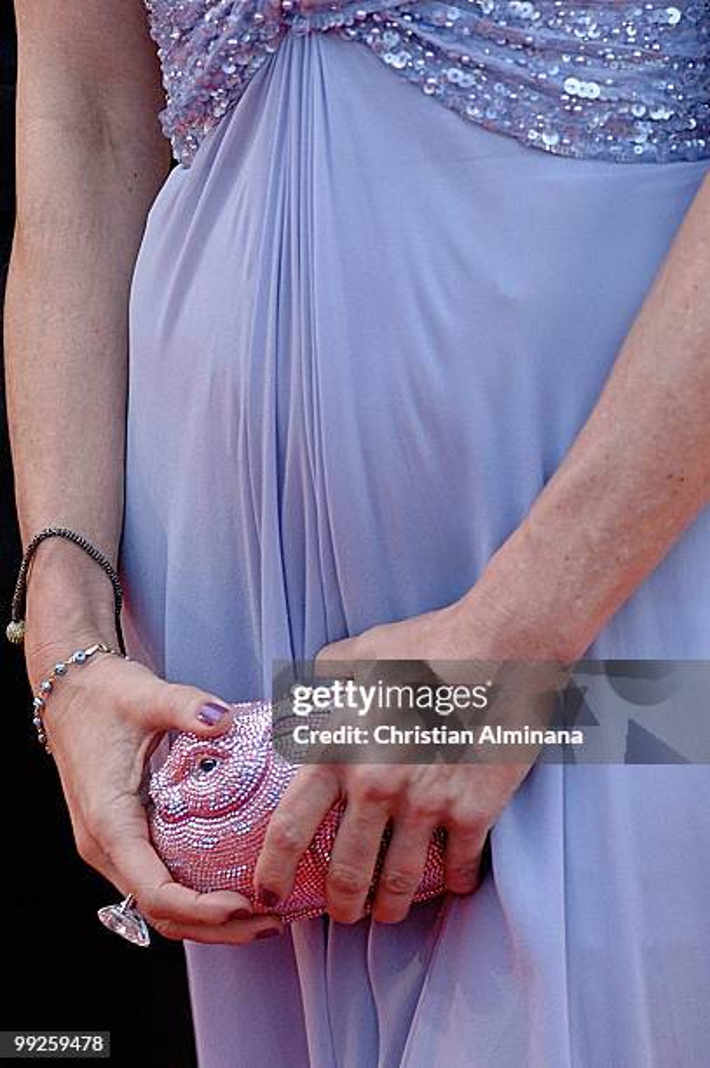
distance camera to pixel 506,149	121.1 cm
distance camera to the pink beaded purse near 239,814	119.4 cm
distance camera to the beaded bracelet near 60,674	132.0 cm
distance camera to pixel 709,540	119.3 cm
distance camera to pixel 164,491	134.7 cm
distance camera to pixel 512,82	120.9 cm
